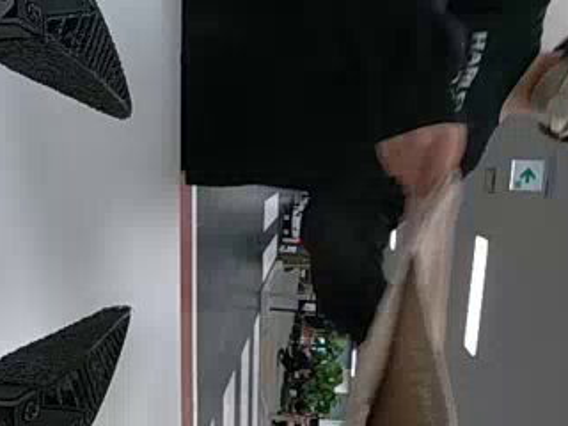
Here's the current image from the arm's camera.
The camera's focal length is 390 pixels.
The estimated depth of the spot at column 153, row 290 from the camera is 1.8 ft.
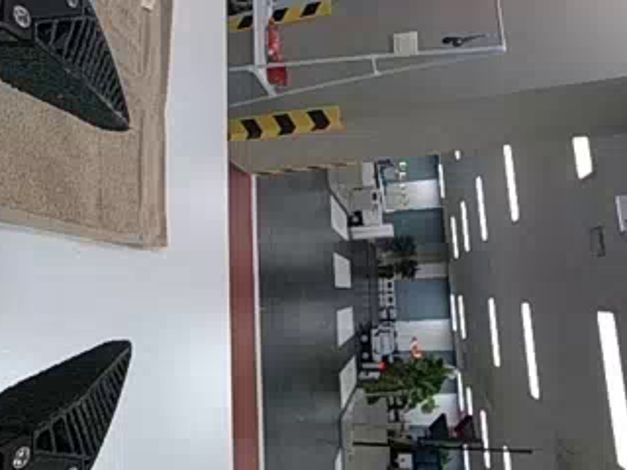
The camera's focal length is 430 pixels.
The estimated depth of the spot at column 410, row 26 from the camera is 7.2 ft.
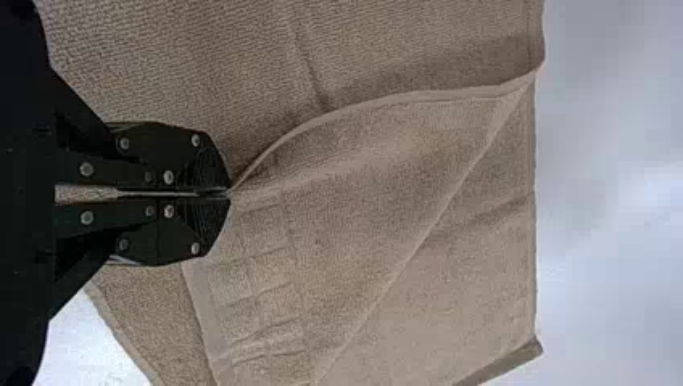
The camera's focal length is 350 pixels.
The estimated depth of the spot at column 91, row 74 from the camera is 0.6 ft.
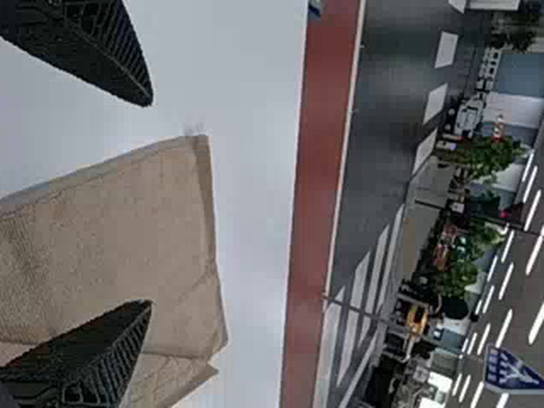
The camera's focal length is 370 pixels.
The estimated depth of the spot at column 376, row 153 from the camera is 13.6 ft.
